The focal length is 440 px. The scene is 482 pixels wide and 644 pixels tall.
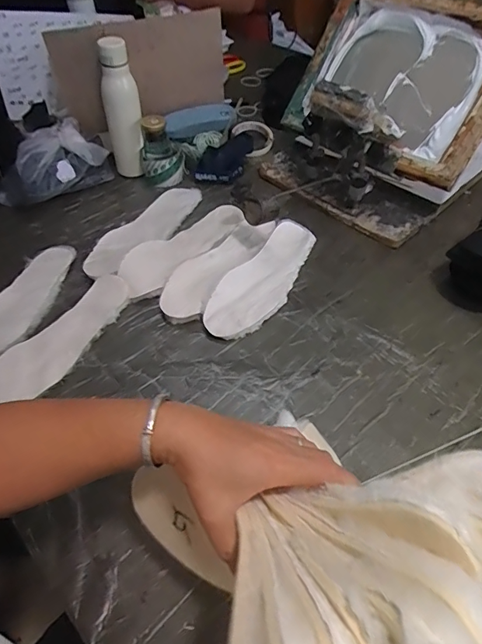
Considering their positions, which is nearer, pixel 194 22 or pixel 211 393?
pixel 211 393

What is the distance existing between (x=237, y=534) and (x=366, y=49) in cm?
85.3

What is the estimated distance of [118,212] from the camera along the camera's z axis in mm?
818

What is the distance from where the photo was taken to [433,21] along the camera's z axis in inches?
28.65

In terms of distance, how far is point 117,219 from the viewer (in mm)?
796

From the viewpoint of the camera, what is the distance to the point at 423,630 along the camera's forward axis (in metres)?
0.208

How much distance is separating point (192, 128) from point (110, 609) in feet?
2.627

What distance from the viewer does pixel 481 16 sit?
0.683 metres

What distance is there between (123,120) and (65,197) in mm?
184

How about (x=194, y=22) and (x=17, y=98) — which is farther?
(x=17, y=98)

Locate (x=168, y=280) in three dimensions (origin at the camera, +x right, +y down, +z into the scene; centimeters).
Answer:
(-11.2, -6.5, 68.2)

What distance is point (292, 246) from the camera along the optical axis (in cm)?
72.0

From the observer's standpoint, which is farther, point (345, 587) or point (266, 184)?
point (266, 184)

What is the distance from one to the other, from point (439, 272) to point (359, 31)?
1.569ft

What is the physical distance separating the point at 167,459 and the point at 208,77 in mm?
794

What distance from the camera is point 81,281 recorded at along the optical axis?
704 millimetres

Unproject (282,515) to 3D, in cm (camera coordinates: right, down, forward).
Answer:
(3.1, 14.4, 32.7)

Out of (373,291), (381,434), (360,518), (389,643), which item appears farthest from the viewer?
(373,291)

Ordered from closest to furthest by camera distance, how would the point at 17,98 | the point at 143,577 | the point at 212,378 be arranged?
the point at 143,577
the point at 212,378
the point at 17,98

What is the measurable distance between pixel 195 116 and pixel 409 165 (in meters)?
0.422

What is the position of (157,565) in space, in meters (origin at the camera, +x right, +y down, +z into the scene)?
(-0.083, 0.243, 0.439)

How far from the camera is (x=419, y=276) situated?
69.2 centimetres

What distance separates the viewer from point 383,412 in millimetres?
541
